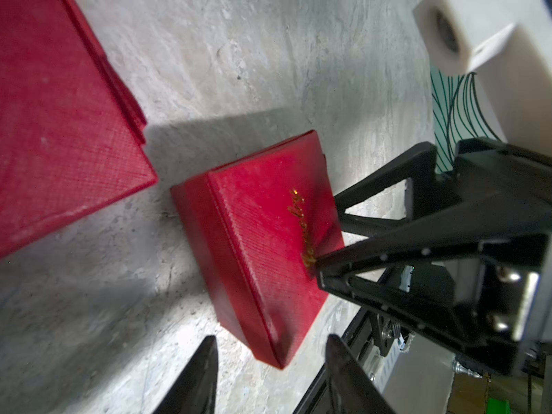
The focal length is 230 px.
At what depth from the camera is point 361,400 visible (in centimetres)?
6.2

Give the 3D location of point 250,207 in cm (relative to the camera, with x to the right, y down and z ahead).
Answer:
(-1.1, 0.0, 9.7)

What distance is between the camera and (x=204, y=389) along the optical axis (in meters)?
0.072

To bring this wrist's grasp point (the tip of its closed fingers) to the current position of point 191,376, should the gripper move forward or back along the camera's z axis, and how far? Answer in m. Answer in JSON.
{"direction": "back", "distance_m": 0.025}

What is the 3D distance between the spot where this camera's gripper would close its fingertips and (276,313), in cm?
1.2

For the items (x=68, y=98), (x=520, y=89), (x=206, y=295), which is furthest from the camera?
(x=206, y=295)

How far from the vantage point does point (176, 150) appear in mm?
117

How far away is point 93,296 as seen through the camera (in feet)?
0.307

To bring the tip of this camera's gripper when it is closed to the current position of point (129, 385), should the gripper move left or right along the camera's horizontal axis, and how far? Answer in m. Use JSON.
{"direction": "left", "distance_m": 0.065}

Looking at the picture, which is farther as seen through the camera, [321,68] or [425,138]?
[425,138]

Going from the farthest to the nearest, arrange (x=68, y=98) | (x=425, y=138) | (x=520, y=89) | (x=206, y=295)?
(x=425, y=138)
(x=206, y=295)
(x=520, y=89)
(x=68, y=98)

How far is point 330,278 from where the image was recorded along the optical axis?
121 mm

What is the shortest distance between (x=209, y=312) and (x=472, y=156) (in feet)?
0.537

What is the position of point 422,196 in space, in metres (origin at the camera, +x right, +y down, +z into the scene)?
(0.098, -0.007, 0.159)

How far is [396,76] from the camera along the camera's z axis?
1.027 feet

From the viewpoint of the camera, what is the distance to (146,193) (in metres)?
0.107

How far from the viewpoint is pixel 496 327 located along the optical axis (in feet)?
0.316

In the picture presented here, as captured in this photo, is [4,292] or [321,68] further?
[321,68]

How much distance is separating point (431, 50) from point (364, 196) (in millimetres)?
81

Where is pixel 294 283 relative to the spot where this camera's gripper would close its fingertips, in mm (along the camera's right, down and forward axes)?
(11, -17, 19)

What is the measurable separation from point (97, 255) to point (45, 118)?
55mm

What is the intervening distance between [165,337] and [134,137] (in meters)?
0.092

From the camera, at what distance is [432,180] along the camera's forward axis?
0.505 ft

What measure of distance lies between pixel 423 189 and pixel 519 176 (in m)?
0.058

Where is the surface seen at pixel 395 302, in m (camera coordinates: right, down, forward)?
(0.059, 0.044, 0.114)

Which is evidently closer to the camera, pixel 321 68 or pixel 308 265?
pixel 308 265

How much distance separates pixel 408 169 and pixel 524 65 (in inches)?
2.77
